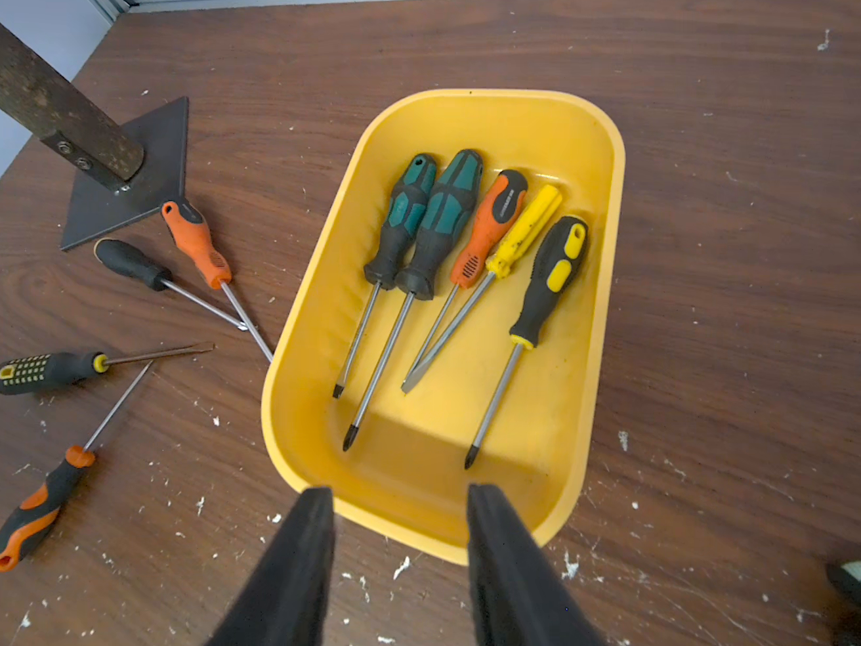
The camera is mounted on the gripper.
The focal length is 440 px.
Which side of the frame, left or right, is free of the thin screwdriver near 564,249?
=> left
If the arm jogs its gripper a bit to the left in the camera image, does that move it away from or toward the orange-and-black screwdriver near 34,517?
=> toward
